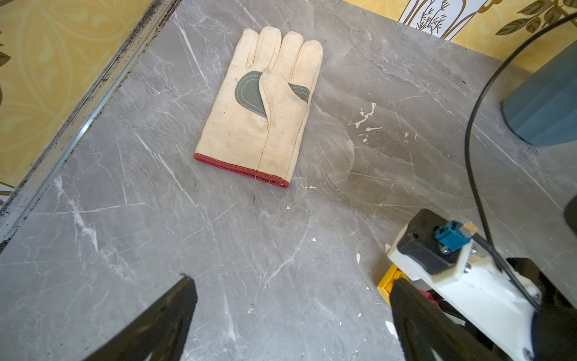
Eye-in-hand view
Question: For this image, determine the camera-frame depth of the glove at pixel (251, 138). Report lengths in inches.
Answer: roughly 10.8 inches

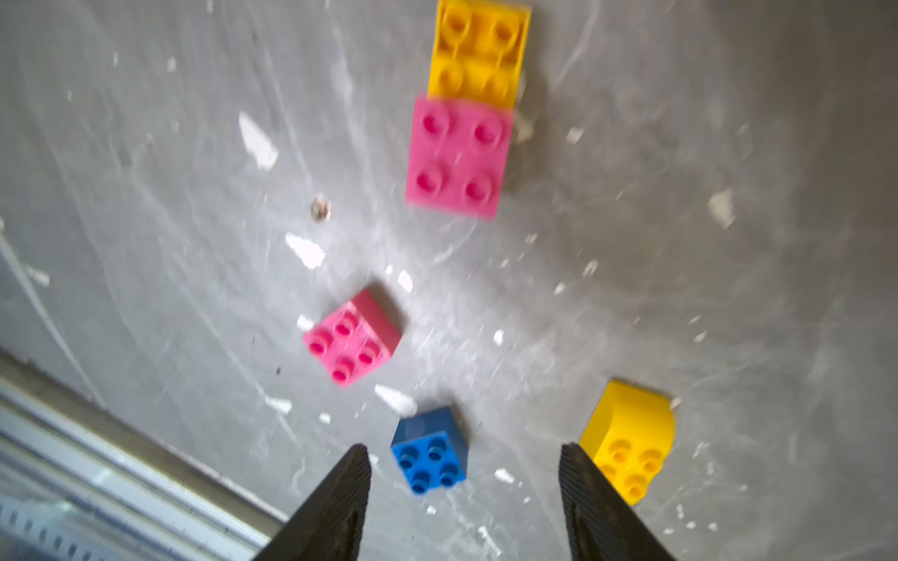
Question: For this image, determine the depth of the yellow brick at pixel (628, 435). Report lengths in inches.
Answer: roughly 6.1 inches

